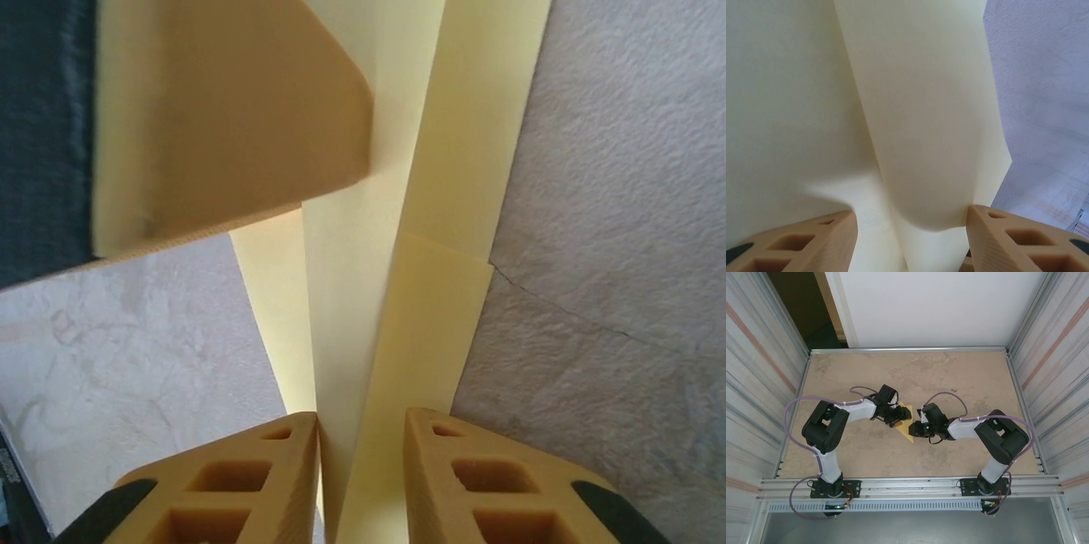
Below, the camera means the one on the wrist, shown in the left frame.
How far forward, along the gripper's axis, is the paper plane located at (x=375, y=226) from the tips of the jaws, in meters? Roughly 0.013 meters.
